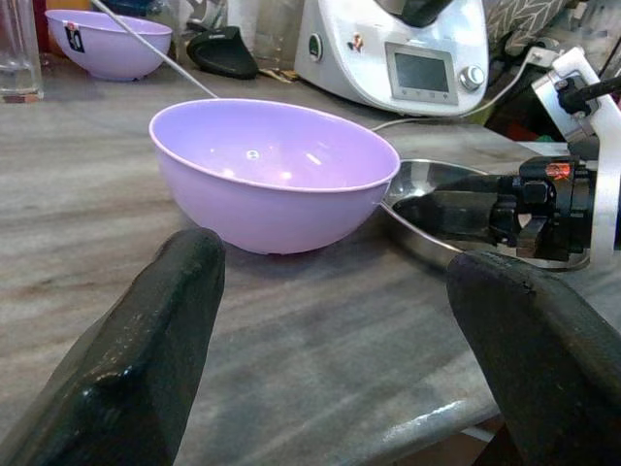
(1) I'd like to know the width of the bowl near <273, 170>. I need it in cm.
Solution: Looks like 11.5 cm.
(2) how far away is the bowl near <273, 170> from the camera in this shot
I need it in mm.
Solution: Approximately 290 mm.
